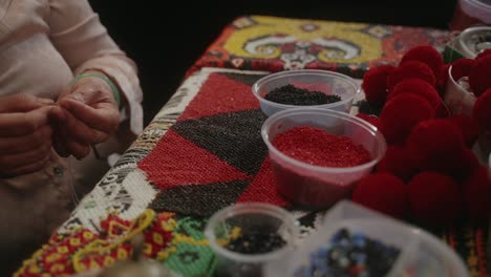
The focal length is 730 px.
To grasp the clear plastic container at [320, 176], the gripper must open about 10.9 centimetres.
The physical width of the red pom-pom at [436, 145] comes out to 4.9 centimetres.
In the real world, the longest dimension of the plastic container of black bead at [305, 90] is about 12.0 centimetres.
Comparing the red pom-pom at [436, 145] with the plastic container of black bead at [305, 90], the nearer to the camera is the red pom-pom.
